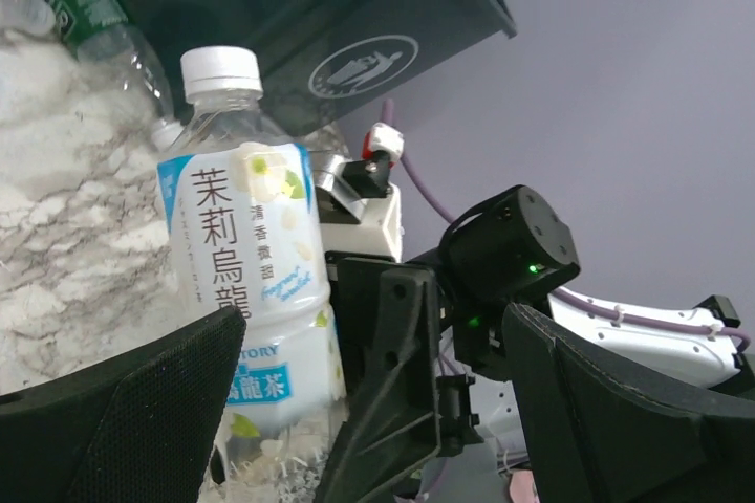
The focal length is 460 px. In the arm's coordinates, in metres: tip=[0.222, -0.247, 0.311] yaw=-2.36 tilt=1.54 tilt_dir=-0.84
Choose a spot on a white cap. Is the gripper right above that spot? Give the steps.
White cap: pixel (218, 67)
Going straight down, the gripper lands at: (11, 454)
Gap right in the picture ≈ -0.063 m, after correcting for the viewing angle (in raw pixels, the point is right of the landing spot)
Gap up in the picture ≈ 0.093 m
Picture right, in the arm's axes = (cos(yaw), sin(yaw)) = (cos(-2.36), sin(-2.36)) = (-0.710, -0.704)
Picture up, in the arm's axes = (-sin(yaw), cos(yaw)) = (0.704, -0.710)
Move = gap right × picture right + gap up × picture up = -0.063 × (-0.710, -0.704) + 0.093 × (0.704, -0.710) = (0.110, -0.022) m
Goal = tip + move = (0.222, -0.247) + (0.110, -0.022) = (0.332, -0.269) m
Distance to move = √(0.110² + (-0.022)²) = 0.112 m
Lined up (within 0.02 m)? 0.112 ≥ 0.02, so no
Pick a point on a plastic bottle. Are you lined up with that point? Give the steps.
Plastic bottle: pixel (101, 37)
Going straight down, the gripper lands at: (11, 454)
Gap right in the picture ≈ -0.091 m, after correcting for the viewing angle (in raw pixels, the point is right of the landing spot)
Gap up in the picture ≈ 0.337 m
Picture right, in the arm's axes = (cos(yaw), sin(yaw)) = (cos(-2.36), sin(-2.36)) = (-0.710, -0.704)
Picture up, in the arm's axes = (-sin(yaw), cos(yaw)) = (0.704, -0.710)
Move = gap right × picture right + gap up × picture up = -0.091 × (-0.710, -0.704) + 0.337 × (0.704, -0.710) = (0.302, -0.175) m
Goal = tip + move = (0.222, -0.247) + (0.302, -0.175) = (0.524, -0.422) m
Distance to move = √(0.302² + (-0.175)²) = 0.349 m
Lined up (within 0.02 m)? 0.349 ≥ 0.02, so no
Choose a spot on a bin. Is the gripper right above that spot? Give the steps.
Bin: pixel (342, 49)
Going straight down, the gripper lands at: (11, 454)
Gap right in the picture ≈ 0.064 m
Gap up in the picture ≈ 0.364 m
Picture right, in the arm's axes = (cos(yaw), sin(yaw)) = (cos(-2.36), sin(-2.36)) = (-0.710, -0.704)
Picture up, in the arm's axes = (-sin(yaw), cos(yaw)) = (0.704, -0.710)
Move = gap right × picture right + gap up × picture up = 0.064 × (-0.710, -0.704) + 0.364 × (0.704, -0.710) = (0.211, -0.303) m
Goal = tip + move = (0.222, -0.247) + (0.211, -0.303) = (0.433, -0.550) m
Distance to move = √(0.211² + (-0.303)²) = 0.369 m
Lined up (within 0.02 m)? 0.369 ≥ 0.02, so no
